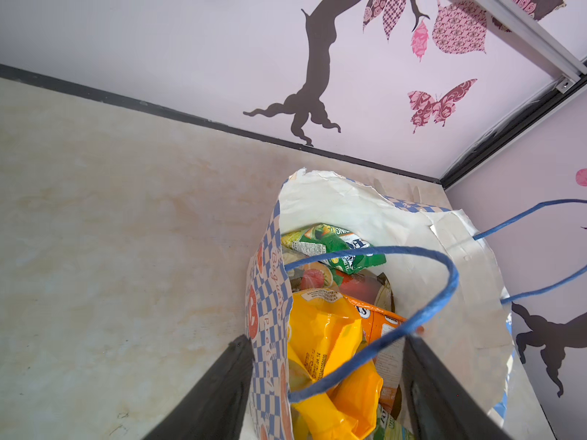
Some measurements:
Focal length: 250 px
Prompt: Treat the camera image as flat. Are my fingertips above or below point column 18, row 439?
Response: Above.

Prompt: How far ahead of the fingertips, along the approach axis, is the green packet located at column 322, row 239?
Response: Approximately 0.236 meters.

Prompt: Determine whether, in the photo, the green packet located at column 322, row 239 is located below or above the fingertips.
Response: Above.

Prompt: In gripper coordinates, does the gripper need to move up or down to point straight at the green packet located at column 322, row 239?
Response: Down.

